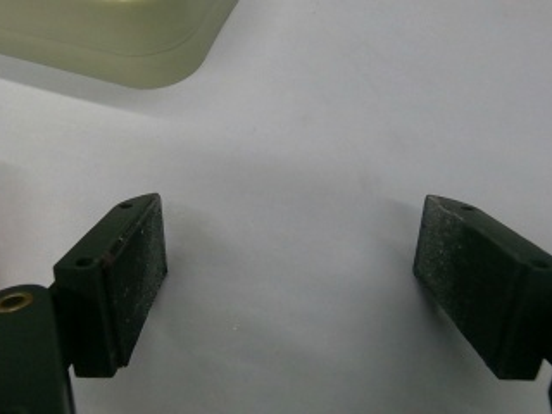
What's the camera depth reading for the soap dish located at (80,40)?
12.1cm.
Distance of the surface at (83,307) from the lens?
6.1cm.
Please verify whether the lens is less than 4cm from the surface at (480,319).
No.
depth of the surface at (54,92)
13.1cm.
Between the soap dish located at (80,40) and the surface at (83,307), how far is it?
9.9cm.
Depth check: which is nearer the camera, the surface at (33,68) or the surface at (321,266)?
The surface at (321,266).
